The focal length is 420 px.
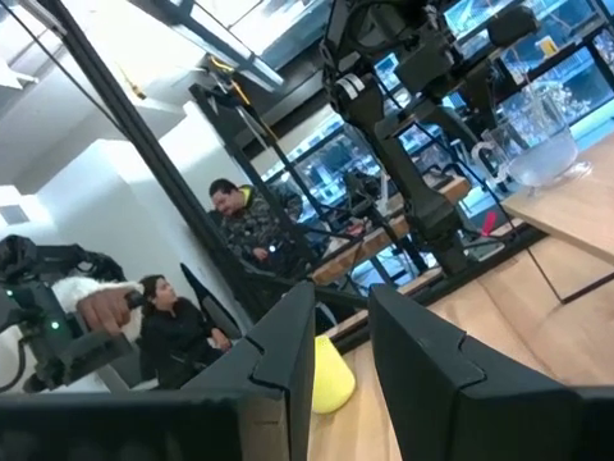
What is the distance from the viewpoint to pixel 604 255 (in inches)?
10.07

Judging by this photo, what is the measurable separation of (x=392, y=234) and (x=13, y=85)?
7.189ft

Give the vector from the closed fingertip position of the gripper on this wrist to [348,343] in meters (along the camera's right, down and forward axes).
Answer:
(0.068, 0.199, 0.689)

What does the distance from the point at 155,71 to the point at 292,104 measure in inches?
56.07

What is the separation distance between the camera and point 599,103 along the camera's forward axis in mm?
3538

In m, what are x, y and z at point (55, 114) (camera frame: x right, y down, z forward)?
(-2.050, -0.944, 3.385)

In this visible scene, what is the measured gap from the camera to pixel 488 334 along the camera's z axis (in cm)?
54.1

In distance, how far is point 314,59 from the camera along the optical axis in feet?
14.184

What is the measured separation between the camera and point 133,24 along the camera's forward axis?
2.939 metres

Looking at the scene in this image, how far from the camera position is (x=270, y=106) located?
4.418 m

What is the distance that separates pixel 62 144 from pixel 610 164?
429.7 centimetres

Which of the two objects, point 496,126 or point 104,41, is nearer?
point 496,126

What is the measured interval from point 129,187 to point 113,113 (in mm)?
3160

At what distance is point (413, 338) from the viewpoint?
0.077m

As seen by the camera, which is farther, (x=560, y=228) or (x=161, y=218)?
(x=161, y=218)

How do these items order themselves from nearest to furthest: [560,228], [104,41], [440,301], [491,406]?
[491,406], [560,228], [440,301], [104,41]

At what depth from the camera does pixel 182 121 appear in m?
4.018

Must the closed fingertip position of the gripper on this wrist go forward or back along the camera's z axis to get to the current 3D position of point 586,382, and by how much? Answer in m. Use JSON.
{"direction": "forward", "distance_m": 0.260}

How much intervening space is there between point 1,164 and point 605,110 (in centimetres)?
520.7

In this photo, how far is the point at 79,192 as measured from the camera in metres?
3.799

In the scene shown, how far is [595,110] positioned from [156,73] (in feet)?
12.452

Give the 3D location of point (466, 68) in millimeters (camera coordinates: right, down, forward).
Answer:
(159, -161, 411)

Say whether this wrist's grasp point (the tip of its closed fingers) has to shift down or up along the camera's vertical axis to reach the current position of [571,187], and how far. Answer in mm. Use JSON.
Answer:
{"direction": "up", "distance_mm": 58}

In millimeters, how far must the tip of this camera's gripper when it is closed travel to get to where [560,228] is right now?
282

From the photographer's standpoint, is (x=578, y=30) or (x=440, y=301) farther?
(x=578, y=30)

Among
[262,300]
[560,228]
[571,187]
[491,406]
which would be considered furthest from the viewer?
[262,300]

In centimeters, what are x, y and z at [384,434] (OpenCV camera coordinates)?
(9.2, 24.2, 49.2)
